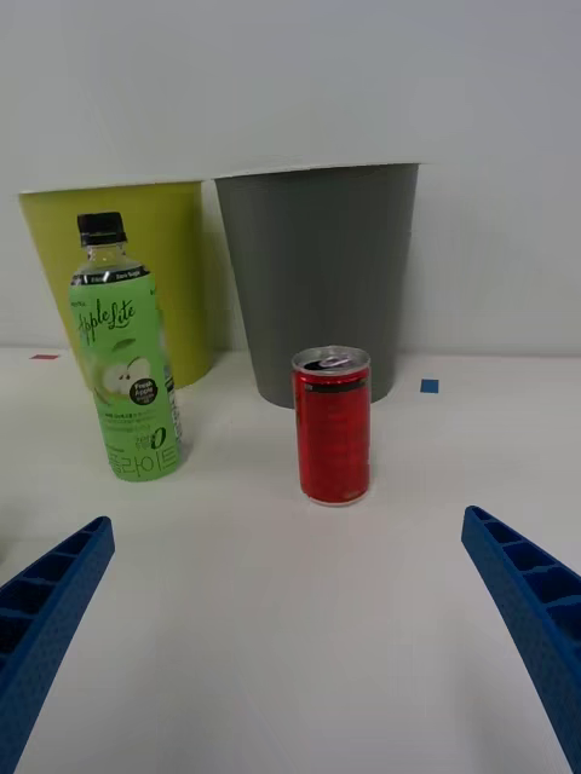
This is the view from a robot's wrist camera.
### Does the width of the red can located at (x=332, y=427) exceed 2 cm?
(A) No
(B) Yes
(B) Yes

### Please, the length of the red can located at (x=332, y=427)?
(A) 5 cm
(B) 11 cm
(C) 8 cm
(B) 11 cm

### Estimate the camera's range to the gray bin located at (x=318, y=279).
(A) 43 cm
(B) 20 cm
(A) 43 cm

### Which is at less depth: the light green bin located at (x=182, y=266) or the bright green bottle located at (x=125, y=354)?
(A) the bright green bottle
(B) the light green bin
(A) the bright green bottle

